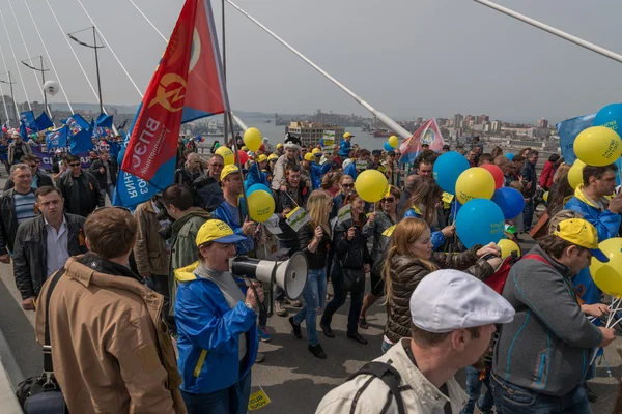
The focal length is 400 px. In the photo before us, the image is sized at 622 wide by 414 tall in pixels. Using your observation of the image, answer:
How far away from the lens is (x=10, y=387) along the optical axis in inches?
82.1

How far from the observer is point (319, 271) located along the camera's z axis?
442 cm

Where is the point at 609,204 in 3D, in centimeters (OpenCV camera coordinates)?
(299, -3, 400)

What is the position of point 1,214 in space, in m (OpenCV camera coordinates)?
(-3.55, 0.09, 4.56)

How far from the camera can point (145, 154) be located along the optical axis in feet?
10.8

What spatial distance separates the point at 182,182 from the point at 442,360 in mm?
5098

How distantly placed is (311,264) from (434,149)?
7280 millimetres

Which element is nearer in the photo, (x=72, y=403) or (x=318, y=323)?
(x=72, y=403)

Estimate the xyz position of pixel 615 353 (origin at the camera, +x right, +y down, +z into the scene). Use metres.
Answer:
(3.46, 1.67, 4.53)

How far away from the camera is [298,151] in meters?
7.67

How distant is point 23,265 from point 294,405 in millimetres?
2812

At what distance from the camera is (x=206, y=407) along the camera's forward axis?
248cm

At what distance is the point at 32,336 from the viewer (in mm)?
4406

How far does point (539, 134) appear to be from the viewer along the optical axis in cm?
2550

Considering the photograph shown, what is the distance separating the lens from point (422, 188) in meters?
4.32

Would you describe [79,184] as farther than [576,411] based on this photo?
Yes

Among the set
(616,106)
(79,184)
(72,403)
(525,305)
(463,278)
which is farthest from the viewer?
(79,184)

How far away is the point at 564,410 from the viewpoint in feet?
7.55

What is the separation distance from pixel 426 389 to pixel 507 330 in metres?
1.37

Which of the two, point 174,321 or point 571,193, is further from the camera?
point 571,193

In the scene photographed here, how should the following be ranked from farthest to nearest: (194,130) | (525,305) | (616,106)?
(194,130), (616,106), (525,305)

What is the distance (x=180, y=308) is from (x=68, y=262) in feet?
2.17

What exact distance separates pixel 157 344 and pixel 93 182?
559 cm
